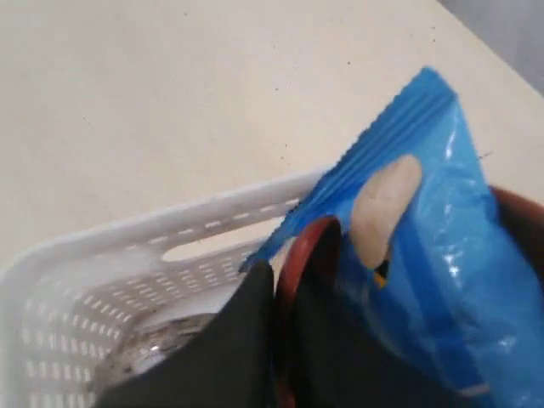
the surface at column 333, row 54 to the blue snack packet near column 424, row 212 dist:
0.19 meters
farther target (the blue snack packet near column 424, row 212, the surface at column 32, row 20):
the surface at column 32, row 20
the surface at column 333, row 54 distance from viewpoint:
0.27 meters
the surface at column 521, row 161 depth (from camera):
0.24 meters
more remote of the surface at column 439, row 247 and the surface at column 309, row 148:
the surface at column 309, row 148
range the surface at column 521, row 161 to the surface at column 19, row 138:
0.29 meters
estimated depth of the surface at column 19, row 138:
0.24 meters
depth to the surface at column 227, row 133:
0.24 meters
